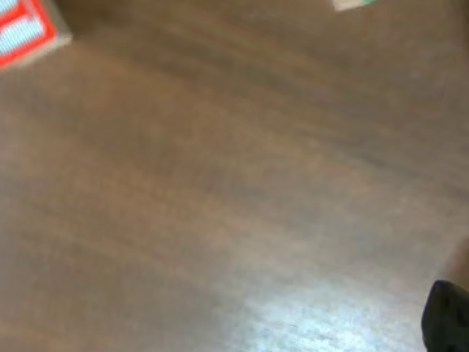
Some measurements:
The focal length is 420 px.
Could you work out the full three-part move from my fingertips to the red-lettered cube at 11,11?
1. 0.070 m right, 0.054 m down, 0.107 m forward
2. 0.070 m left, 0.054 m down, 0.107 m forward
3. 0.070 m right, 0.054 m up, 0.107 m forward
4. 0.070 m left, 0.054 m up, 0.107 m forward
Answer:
4
